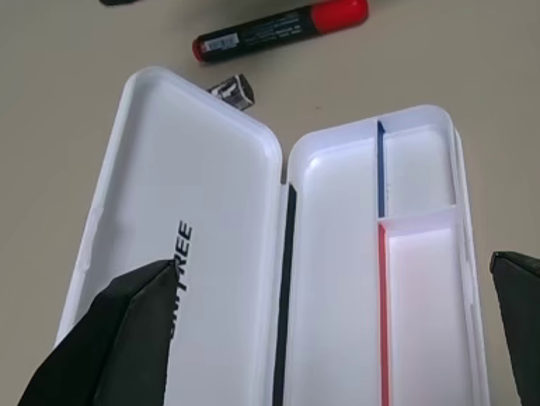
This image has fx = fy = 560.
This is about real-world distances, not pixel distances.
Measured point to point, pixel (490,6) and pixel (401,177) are 4.7 inches apart.
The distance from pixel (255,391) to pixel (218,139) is 4.8 inches.
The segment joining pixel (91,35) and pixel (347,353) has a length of 14.6 inches.
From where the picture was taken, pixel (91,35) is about 19.0 inches away.
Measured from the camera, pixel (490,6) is 12.2 inches away.
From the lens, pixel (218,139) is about 10.9 inches away.
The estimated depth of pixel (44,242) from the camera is 14.4 inches.
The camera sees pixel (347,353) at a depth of 9.0 inches.
